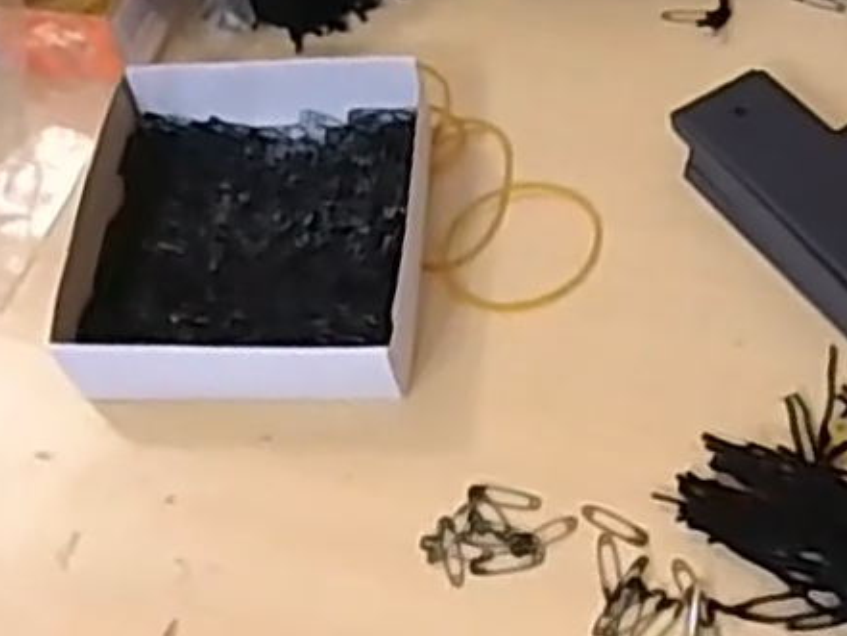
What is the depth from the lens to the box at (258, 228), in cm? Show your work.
Edge pixels: (69, 234), (424, 234)
Actual size across the view ≈ 10.6 cm
Apparent size = 424 − 69 = 355 px
Focal length ≈ 1300 px
Depth = focal length × actual size / apparent size = 1300 × 10.6 / 355 = 38.8 cm
